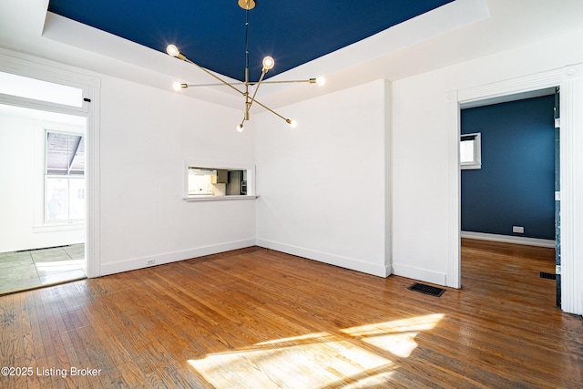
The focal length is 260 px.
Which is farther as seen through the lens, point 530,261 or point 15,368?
point 530,261

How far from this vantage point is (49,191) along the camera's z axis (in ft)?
17.6

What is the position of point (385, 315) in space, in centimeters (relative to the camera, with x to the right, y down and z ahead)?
(91, 116, 251)

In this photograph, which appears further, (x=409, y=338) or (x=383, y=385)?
(x=409, y=338)

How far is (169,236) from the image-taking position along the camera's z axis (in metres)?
4.28

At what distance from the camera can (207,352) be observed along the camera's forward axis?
196 centimetres

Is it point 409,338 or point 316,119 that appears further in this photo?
point 316,119

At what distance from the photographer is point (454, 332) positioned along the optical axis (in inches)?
86.2

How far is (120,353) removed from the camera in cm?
193

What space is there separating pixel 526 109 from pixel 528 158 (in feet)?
3.16

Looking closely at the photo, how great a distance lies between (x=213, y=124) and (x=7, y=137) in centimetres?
377

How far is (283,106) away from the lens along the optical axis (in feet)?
15.9

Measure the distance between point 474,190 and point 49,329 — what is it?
24.1 ft

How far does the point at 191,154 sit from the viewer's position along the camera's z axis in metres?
4.48

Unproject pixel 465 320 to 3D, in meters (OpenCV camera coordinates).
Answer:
(1.60, 1.16, 2.40)

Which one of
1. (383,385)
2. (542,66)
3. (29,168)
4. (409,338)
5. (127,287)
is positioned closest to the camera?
(383,385)

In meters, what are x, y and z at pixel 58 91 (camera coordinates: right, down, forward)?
(-3.10, -1.37, 3.49)

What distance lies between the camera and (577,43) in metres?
2.49

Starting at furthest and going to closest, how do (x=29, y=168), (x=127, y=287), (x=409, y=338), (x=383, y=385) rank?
(x=29, y=168)
(x=127, y=287)
(x=409, y=338)
(x=383, y=385)

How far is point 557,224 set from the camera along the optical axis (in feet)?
8.64

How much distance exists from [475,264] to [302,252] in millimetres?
2746

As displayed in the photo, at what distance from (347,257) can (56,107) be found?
438cm

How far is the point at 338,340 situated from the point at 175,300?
1.82 m
